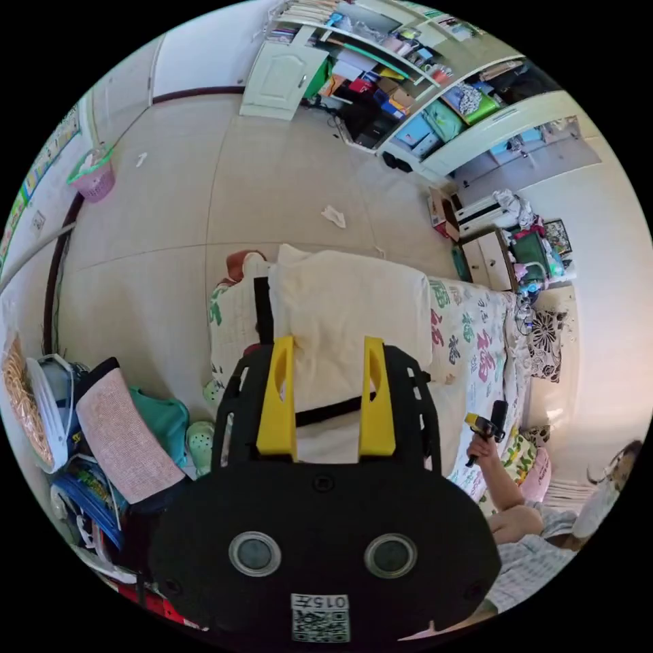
**please estimate depth for the spot at pixel x=462, y=317
Report lengths in cm. Round it.**
54

**Report the depth value at the spot at pixel x=409, y=190. Report lengths in cm. Round it.**
118

**What depth does the camera see the spot at pixel x=451, y=192 at? Report lengths in cm. Round it.**
150

**Does the spot at pixel x=191, y=394 or the spot at pixel x=228, y=193 sit farther from the camera?**
spot at pixel x=228, y=193

**Guess how far the spot at pixel x=412, y=203 is from the lens. Report lengths in cm. Round it.**
116

